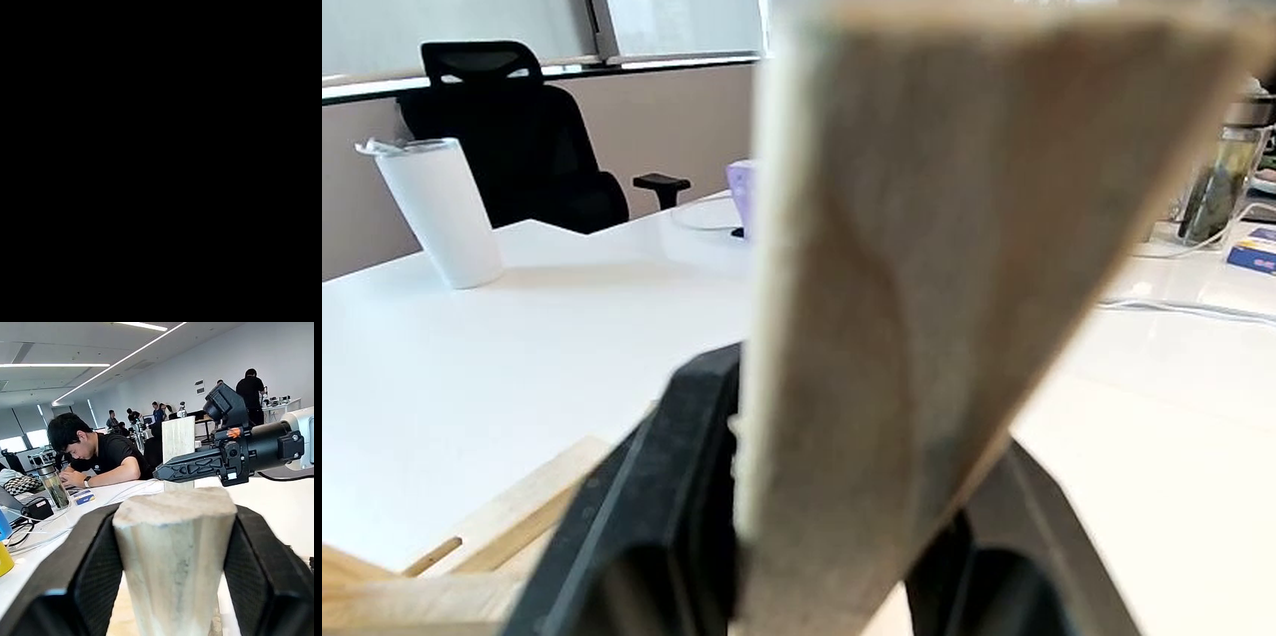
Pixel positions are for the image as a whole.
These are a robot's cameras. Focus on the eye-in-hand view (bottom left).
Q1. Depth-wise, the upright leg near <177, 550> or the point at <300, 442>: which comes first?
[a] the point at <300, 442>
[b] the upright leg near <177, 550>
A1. b

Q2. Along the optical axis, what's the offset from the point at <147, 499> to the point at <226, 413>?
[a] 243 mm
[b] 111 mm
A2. b

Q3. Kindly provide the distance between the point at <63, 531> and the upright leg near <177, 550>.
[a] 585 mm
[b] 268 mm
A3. a

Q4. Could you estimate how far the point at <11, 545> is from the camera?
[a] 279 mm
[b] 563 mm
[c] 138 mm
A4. b

